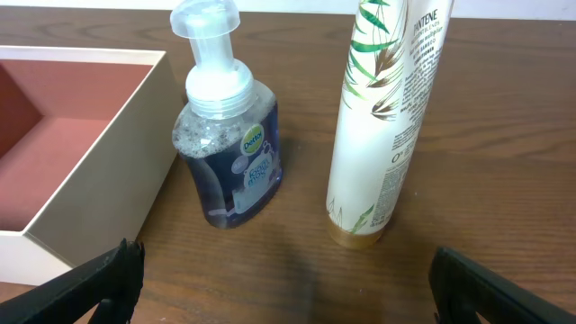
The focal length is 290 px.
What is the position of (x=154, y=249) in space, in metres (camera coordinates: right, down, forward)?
(-0.107, 0.073, 0.237)

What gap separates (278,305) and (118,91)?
0.887 feet

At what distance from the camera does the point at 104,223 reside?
20.2 cm

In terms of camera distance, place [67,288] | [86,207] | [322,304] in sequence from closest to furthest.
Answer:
[67,288], [86,207], [322,304]

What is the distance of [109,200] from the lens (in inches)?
8.07

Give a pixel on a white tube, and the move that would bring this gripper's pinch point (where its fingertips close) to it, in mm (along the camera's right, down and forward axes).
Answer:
[387, 117], offset (49, -55, 44)

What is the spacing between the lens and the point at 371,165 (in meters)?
0.161

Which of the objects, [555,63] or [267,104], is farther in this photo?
[555,63]

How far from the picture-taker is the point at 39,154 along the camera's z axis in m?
0.314

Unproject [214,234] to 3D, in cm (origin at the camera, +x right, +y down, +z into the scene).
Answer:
(-5.9, 6.2, 24.5)

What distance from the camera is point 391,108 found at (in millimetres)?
135

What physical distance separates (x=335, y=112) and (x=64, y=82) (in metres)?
0.302

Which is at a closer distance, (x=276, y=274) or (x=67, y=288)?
(x=67, y=288)

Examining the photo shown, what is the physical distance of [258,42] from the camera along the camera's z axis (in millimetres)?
477

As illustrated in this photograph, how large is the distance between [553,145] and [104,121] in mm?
500

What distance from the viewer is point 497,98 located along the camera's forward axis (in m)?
0.361

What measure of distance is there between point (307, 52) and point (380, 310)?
0.369m

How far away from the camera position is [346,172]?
0.572 feet
